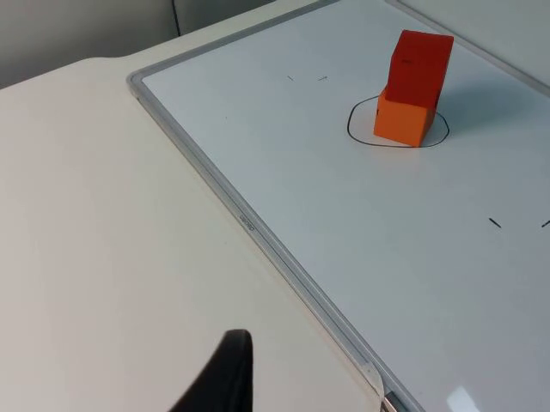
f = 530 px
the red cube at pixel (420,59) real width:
5cm
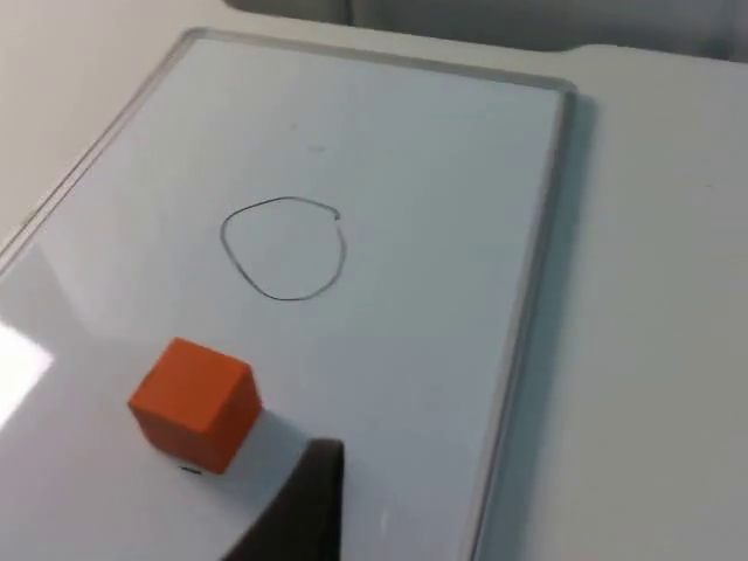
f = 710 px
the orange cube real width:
7cm
